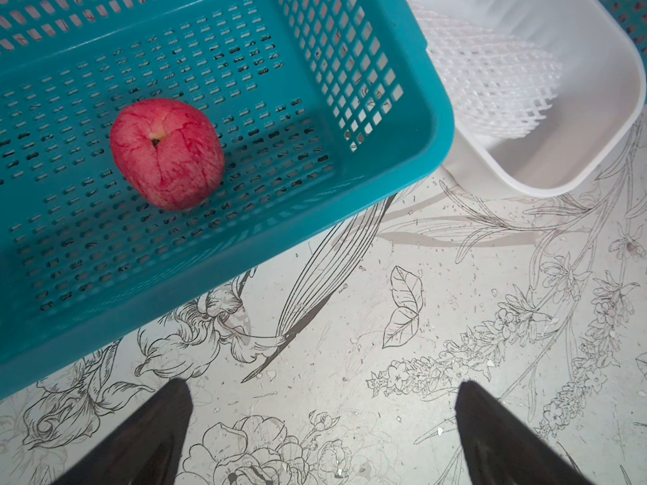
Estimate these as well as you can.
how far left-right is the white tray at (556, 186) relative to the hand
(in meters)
Around 0.169 m right.
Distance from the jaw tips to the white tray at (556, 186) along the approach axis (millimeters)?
Looks like 144 mm.
